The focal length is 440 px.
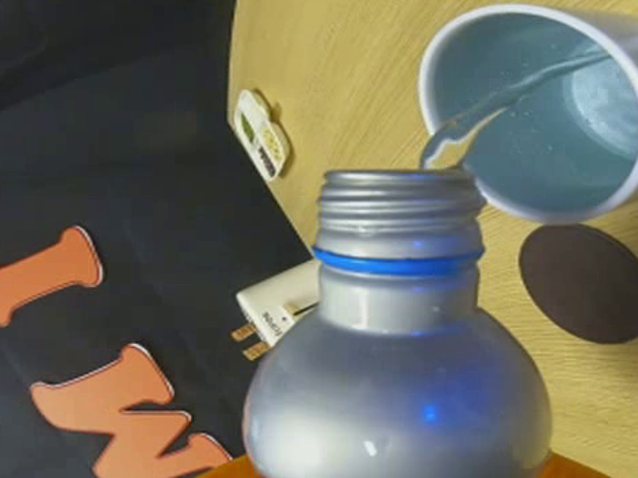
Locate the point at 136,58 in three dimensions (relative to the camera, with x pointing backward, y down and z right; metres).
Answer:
(-0.638, -0.348, -0.309)

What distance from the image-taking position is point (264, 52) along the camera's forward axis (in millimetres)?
368

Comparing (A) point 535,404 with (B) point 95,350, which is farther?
(B) point 95,350

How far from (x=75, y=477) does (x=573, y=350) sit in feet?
2.50

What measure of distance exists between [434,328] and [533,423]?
0.03 meters

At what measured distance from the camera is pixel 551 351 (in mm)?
220

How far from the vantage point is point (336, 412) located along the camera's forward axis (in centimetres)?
7.4

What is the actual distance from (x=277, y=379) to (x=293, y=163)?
0.37 m

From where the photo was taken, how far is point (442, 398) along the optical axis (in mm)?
72

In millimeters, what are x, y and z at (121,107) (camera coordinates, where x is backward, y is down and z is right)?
(-639, -248, -321)

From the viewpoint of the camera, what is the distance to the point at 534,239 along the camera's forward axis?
200 mm

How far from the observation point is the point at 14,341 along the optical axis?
56.8 centimetres

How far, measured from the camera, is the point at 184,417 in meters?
0.62

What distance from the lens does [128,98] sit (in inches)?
25.26

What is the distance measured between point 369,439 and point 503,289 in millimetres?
195

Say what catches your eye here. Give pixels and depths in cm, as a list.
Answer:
- bottle (397, 423): 7.1 cm
- round dark brown coaster (587, 283): 17.9 cm

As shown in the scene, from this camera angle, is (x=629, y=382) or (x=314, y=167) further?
(x=314, y=167)

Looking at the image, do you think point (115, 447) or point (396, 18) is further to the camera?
point (115, 447)
